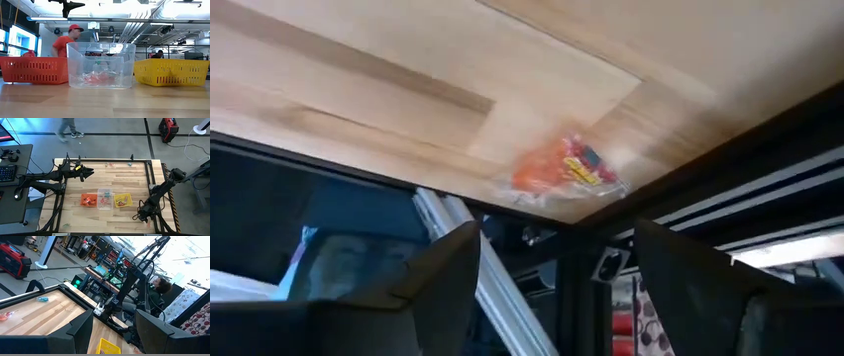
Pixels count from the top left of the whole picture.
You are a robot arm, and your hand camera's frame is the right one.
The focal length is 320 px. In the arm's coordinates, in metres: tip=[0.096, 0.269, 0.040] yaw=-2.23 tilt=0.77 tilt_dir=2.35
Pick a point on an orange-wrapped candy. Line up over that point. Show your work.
Orange-wrapped candy: at (564, 170)
Spot straight below the gripper: (573, 142)
Error right in the image ≈ -0.002 m
Error up in the image ≈ -0.020 m
Image right, in the arm's axes = (cos(yaw), sin(yaw)) = (cos(-2.23), sin(-2.23)) = (-0.612, -0.790)
Image up, in the arm's axes = (-sin(yaw), cos(yaw)) = (0.790, -0.612)
Move = error right · image right + error up · image up = -0.002 · (-0.612, -0.790) + (-0.020) · (0.790, -0.612) = (-0.015, 0.014) m
Target = tip + move = (0.096, 0.269) + (-0.015, 0.014) = (0.081, 0.283) m
Distance to move = √((-0.015)² + 0.014²) = 0.021 m
Lined up before the move (within 0.02 m)? 0.021 ≥ 0.02, so no
